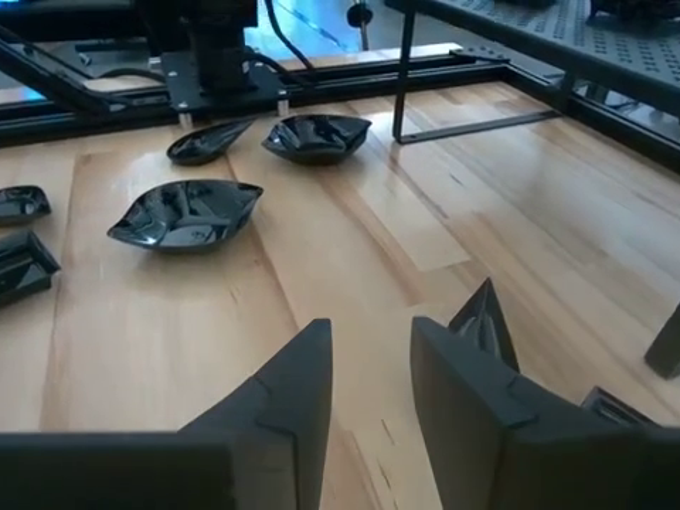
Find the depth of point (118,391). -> That's 0.24 m.
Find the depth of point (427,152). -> That's 0.45 m.
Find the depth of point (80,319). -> That's 0.27 m.
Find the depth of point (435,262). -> That's 0.32 m.
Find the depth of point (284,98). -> That's 0.50 m.
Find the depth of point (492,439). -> That's 0.07 m.
